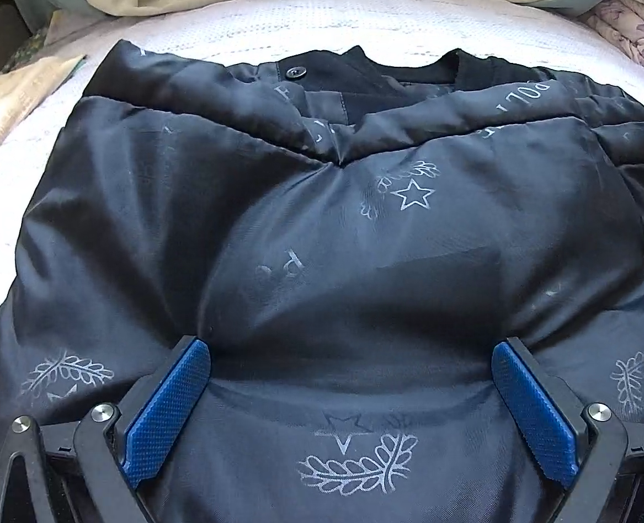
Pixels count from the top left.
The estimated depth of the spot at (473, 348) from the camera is 10.6 cm.
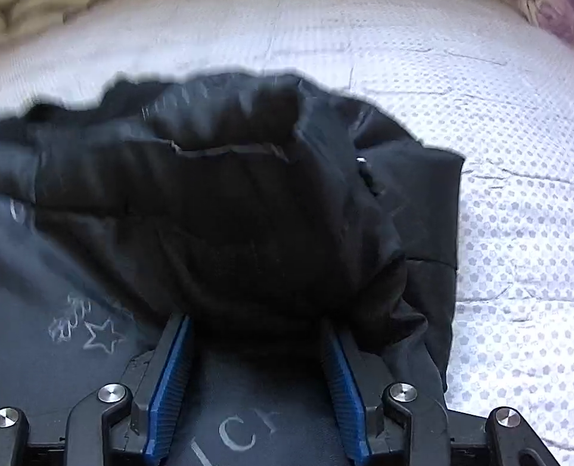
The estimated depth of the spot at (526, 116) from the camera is 21.7 cm.
